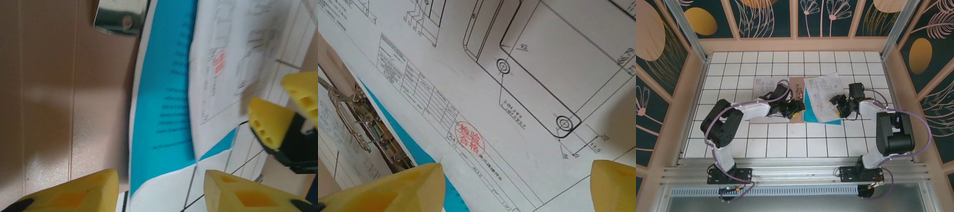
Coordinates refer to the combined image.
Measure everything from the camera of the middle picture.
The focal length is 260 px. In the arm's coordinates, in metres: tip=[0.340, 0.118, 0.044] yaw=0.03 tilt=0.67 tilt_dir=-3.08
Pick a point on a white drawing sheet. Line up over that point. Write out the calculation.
White drawing sheet: pixel (563, 37)
Going straight down, the gripper lands at: (559, 131)
Gap right in the image ≈ -0.001 m
Gap up in the image ≈ 0.043 m
Image right, in the arm's axes = (cos(yaw), sin(yaw)) = (cos(0.03), sin(0.03)) = (1.000, 0.030)
Image up, in the arm's axes = (-sin(yaw), cos(yaw)) = (-0.030, 1.000)
Move = gap right * image right + gap up * image up = -0.001 * (1.000, 0.030) + 0.043 * (-0.030, 1.000) = (-0.002, 0.043) m
Target = tip + move = (0.340, 0.118) + (-0.002, 0.043) = (0.338, 0.161) m
Length of the move = sqrt((-0.002)^2 + 0.043^2) = 0.043 m
Lined up before moving (within 0.02 m)? 0.043 >= 0.02, so no
